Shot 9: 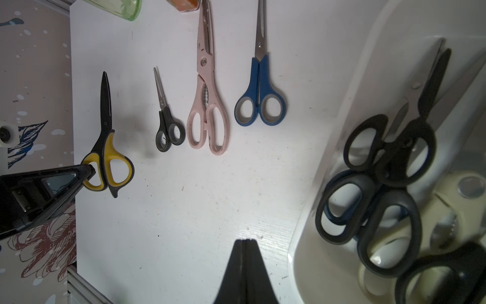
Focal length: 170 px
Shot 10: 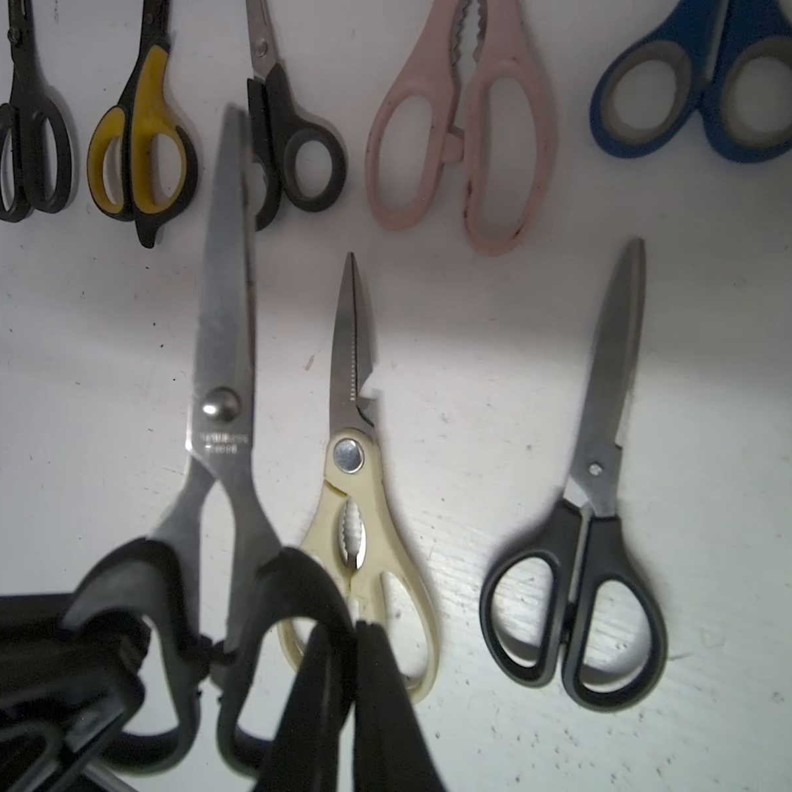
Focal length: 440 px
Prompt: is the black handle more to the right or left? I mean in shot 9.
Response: right

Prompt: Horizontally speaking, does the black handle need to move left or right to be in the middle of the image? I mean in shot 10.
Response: left

